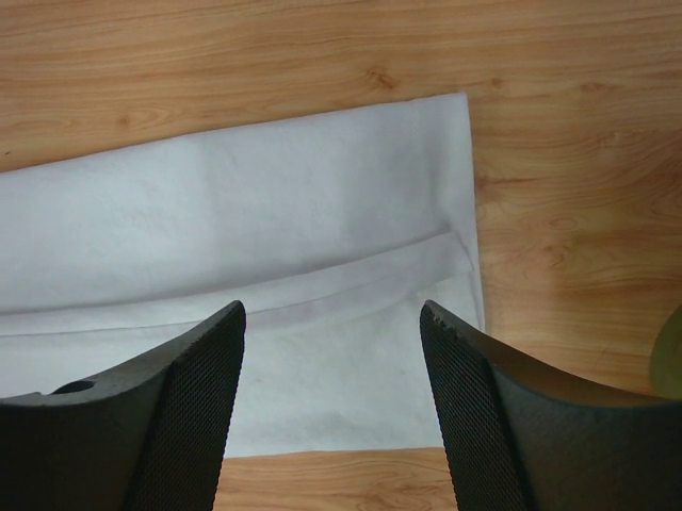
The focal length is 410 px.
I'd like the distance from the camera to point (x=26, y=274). 261 millimeters.
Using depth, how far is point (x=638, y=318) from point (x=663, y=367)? 27 millimeters.
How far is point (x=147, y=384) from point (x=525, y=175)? 199 millimeters.
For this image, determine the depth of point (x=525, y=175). 210 millimeters.
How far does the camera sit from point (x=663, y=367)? 211 millimeters.
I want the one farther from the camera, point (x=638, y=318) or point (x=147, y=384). Point (x=638, y=318).
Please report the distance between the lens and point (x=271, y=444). 258 millimeters.
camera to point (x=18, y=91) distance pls 242 millimeters.
